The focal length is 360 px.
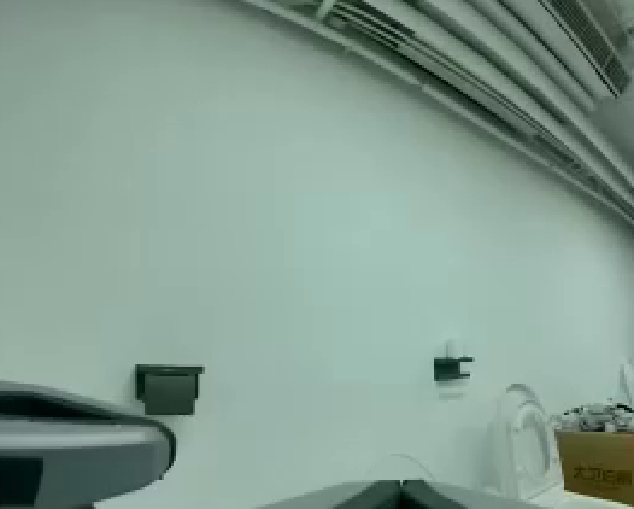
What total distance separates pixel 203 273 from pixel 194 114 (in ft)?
1.816

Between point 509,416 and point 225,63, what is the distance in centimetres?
181.4

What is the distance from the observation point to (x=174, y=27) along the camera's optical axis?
130.1cm

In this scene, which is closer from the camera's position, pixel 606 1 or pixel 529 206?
pixel 606 1

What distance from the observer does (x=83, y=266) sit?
0.981 m

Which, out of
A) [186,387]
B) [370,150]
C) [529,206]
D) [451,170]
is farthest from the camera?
[529,206]

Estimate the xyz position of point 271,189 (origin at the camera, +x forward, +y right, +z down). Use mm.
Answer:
(1312, -163, -228)

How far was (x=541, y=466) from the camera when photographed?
1235 mm

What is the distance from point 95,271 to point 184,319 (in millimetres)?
284

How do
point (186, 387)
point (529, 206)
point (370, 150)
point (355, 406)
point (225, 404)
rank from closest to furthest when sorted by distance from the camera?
point (186, 387) → point (225, 404) → point (355, 406) → point (370, 150) → point (529, 206)

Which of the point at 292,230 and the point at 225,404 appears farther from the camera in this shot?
the point at 292,230

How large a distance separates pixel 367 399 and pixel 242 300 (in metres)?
0.570

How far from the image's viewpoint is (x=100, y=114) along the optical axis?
3.629ft

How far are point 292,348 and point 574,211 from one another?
259.6 centimetres

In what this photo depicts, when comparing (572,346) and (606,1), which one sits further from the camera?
(572,346)

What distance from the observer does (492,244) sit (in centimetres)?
182.6

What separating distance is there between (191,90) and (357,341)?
3.525ft

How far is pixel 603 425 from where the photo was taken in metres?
1.388

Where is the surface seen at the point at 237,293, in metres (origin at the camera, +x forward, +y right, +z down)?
(1.162, -0.251, 0.118)

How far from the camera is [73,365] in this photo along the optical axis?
0.899 meters

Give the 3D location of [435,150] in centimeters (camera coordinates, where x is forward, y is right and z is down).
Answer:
(178.7, 58.6, -54.6)

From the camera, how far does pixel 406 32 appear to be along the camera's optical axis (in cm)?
156.7

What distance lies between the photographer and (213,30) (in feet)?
4.507
